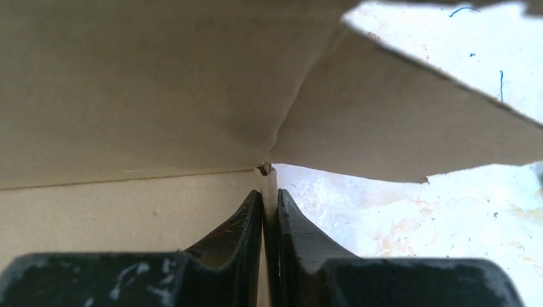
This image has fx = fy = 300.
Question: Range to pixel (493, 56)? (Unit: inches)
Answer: 7.2

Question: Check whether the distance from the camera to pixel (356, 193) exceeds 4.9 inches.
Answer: Yes

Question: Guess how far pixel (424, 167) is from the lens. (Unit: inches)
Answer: 6.8

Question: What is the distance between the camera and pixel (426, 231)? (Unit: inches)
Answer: 7.0

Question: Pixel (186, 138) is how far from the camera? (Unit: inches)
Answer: 6.1

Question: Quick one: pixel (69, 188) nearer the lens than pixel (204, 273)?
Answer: No

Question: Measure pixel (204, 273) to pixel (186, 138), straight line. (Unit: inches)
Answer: 4.8

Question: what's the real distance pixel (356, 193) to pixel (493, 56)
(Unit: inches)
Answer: 4.8

